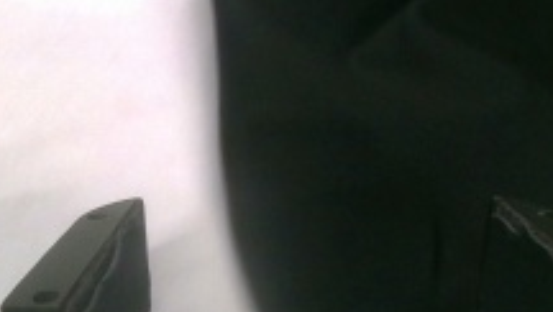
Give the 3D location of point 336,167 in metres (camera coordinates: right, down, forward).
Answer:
(0.012, 0.003, 0.113)

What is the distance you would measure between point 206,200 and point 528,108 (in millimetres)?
94

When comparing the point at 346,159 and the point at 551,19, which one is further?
the point at 551,19

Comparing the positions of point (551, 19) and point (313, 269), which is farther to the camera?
point (551, 19)

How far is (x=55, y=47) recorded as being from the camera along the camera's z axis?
0.423ft

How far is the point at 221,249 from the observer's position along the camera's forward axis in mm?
101

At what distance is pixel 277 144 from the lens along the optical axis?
0.112 metres

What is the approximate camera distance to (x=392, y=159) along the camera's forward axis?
118mm

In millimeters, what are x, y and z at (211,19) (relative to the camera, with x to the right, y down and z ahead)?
(-16, -33, 138)

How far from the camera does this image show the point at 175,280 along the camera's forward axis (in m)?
0.111

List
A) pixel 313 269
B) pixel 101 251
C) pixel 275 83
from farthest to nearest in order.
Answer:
pixel 275 83, pixel 313 269, pixel 101 251

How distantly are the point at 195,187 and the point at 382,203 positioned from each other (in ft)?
0.124

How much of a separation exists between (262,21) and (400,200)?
50 millimetres

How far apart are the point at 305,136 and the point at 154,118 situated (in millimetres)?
37

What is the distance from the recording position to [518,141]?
5.58 inches

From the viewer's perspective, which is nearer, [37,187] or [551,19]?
[37,187]

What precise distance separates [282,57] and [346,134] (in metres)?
0.023

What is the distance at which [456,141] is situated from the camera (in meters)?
0.131

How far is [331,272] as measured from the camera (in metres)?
0.100

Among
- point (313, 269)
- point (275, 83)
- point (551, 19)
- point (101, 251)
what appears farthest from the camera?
point (551, 19)

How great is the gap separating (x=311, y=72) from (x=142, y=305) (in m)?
0.061

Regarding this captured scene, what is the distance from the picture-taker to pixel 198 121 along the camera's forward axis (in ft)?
0.398

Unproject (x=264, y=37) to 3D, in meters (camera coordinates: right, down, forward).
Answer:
(-0.003, -0.026, 0.125)
